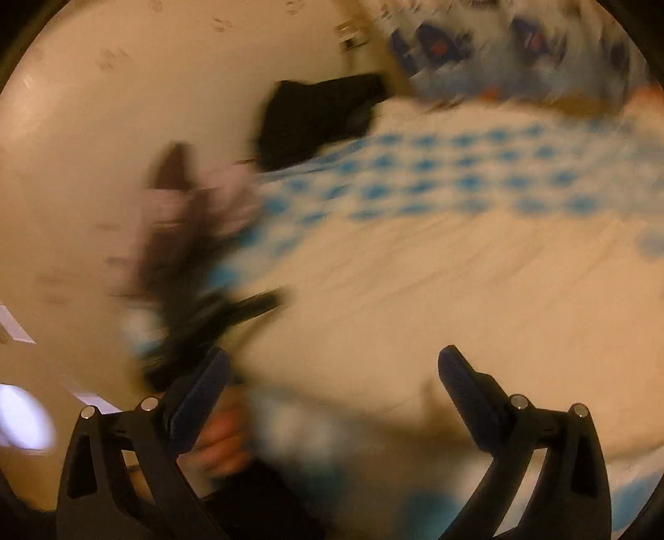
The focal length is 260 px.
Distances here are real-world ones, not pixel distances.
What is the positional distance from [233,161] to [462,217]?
0.78m

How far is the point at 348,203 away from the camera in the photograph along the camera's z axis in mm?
575

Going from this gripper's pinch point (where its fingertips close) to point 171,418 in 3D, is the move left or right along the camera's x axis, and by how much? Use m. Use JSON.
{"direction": "left", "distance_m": 0.054}

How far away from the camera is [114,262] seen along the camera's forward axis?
1.676 feet

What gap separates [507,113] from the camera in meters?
0.51

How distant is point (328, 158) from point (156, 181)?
1.769 ft

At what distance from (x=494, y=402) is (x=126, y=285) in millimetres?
583

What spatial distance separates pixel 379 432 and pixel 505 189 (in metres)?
0.48

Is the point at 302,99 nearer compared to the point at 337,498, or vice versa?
the point at 337,498

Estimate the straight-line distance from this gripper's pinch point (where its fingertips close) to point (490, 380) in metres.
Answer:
0.08

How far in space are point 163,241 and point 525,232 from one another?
56.8 centimetres

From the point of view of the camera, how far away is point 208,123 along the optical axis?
0.70m

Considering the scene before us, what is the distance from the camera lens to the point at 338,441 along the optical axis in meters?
0.22

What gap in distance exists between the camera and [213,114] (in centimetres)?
70.0

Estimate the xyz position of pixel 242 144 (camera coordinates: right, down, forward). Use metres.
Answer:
(-0.335, -0.499, 0.817)

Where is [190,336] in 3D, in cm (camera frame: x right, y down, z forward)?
(-12.2, 4.9, 19.0)

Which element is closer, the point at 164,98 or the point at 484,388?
the point at 484,388

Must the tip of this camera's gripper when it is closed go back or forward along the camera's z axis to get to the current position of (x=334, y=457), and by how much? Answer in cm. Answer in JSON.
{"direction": "forward", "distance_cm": 7.7}

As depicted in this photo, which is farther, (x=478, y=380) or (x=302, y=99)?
(x=302, y=99)

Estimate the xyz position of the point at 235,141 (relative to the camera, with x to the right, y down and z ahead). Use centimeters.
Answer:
(-35.7, -50.4, 79.2)

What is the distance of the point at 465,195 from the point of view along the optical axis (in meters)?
0.44

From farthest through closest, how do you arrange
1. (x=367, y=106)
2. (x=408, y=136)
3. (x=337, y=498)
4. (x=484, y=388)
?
(x=367, y=106)
(x=408, y=136)
(x=337, y=498)
(x=484, y=388)

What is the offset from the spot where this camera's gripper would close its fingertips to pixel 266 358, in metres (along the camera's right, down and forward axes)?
(-0.083, 0.063, 0.171)

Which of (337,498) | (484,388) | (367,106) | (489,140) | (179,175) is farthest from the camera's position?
(367,106)

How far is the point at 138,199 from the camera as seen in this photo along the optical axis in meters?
0.56

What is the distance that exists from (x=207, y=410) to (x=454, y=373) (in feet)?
0.34

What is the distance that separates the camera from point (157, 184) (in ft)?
1.32
